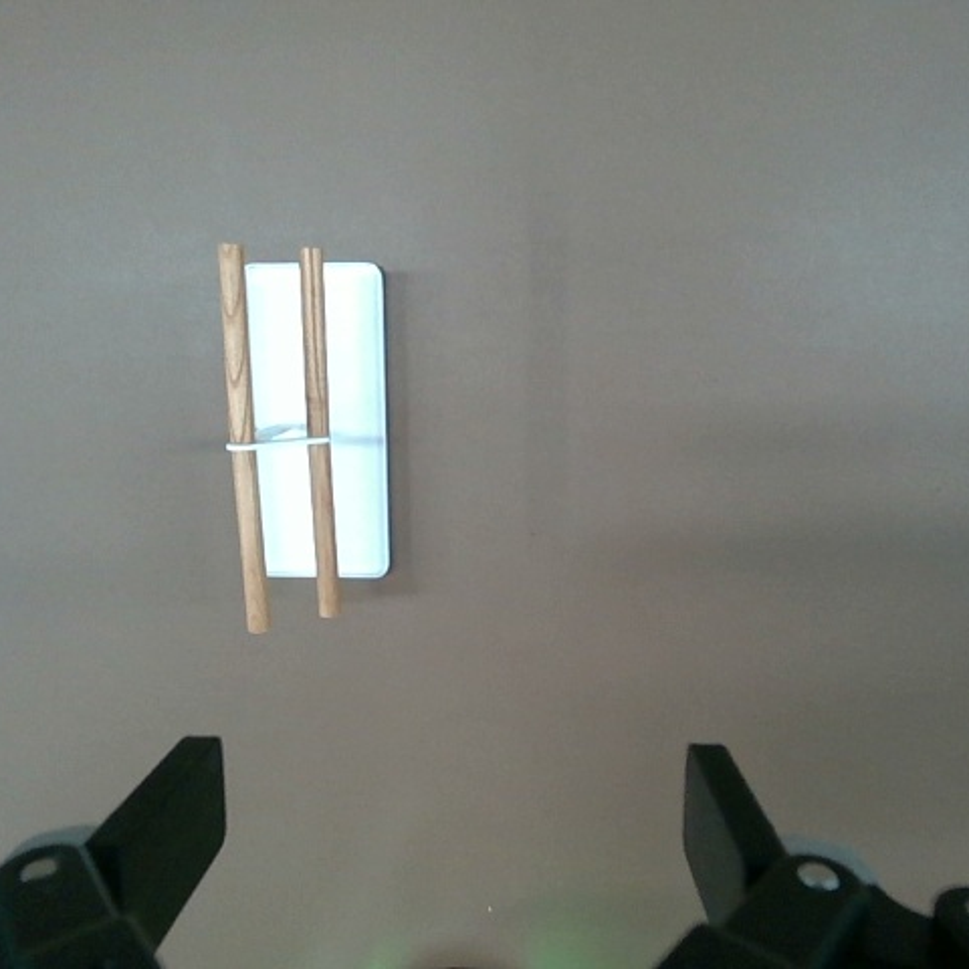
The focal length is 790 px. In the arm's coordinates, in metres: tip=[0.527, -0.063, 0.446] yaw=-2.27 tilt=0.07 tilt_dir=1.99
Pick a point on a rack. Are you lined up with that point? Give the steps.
Rack: at (311, 435)
Going straight down, the gripper lands at: (509, 488)
Gap right in the picture ~ -0.122 m
Gap up in the picture ~ 0.050 m
Picture right, in the arm's axes = (cos(yaw), sin(yaw)) = (cos(-2.27), sin(-2.27)) = (-0.644, -0.765)
Picture up, in the arm's axes = (-sin(yaw), cos(yaw)) = (0.765, -0.644)
Move = gap right * picture right + gap up * picture up = -0.122 * (-0.644, -0.765) + 0.050 * (0.765, -0.644) = (0.117, 0.061) m
Goal = tip + move = (0.527, -0.063) + (0.117, 0.061) = (0.644, -0.002) m
Length of the move = sqrt(0.117**2 + 0.061**2) = 0.132 m
Lined up (within 0.02 m)? 0.132 >= 0.02, so no
